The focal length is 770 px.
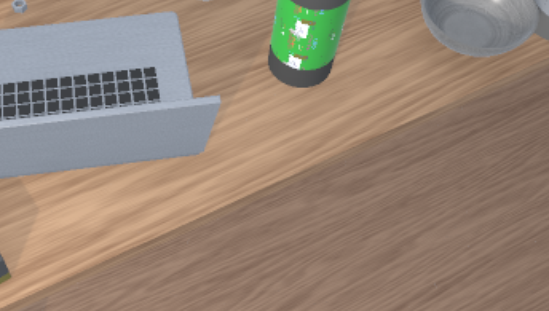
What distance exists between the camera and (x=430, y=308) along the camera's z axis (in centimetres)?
188.2

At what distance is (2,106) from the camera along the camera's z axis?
97.3cm

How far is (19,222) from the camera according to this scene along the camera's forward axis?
2.968 feet

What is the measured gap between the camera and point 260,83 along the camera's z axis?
1.05m

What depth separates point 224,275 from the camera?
1861 millimetres

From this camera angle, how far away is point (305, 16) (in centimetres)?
93.5

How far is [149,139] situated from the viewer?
2.844 feet

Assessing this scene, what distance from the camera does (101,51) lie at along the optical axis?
1.04 metres

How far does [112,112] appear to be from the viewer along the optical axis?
0.75m
